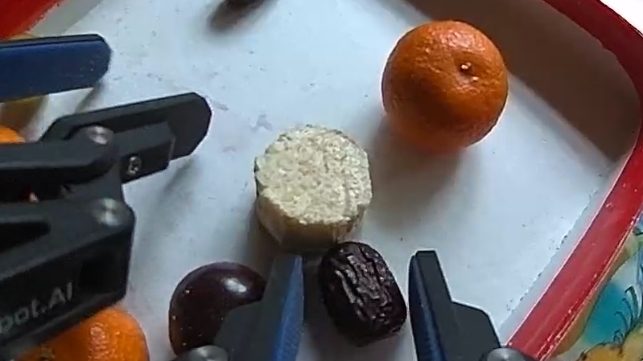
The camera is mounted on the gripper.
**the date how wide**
19 mm

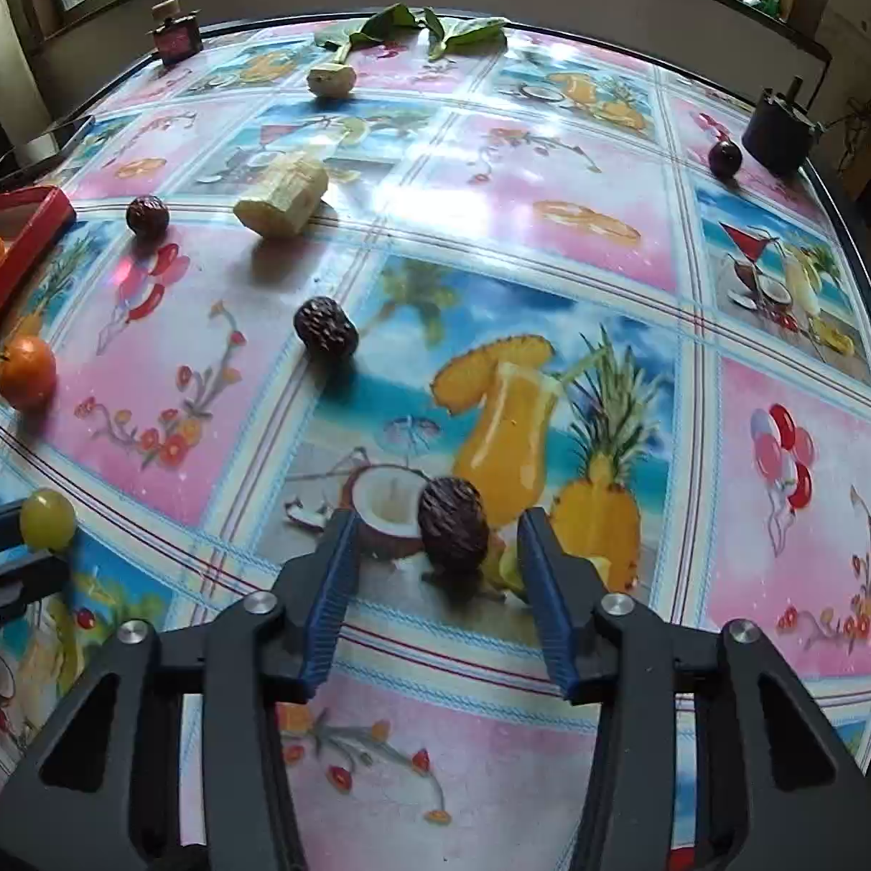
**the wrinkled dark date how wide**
19 mm

